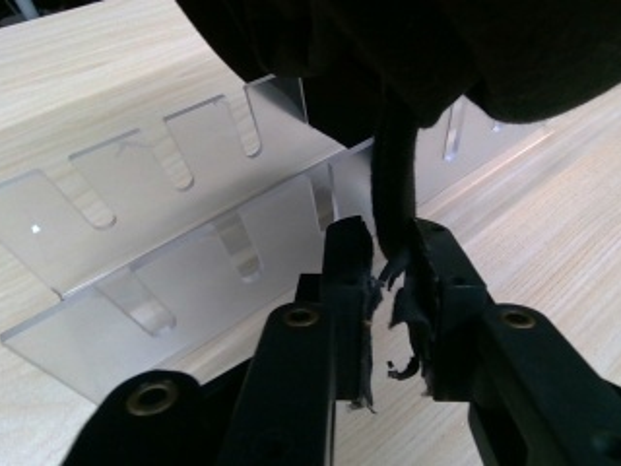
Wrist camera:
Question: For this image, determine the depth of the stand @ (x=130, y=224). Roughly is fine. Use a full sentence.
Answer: In this image, the depth of the stand @ (x=130, y=224) is roughly 20 centimetres.

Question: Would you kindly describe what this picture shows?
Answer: A close-up view shows worn robotic jaws around part of a soft, dark item, with something transparent and notched behind it on a light tabletop.

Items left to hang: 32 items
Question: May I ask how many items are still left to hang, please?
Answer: 32 items

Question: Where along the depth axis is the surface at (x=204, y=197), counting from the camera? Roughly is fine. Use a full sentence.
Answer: The camera sees the surface at (x=204, y=197) at a depth of 22 centimetres.

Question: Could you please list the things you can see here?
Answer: I can see a black gripper, a dark fabric-like item, a clear slotted plastic rack and a pale wood-grain surface.

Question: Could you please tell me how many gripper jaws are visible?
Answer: There are two gripper jaws visible.

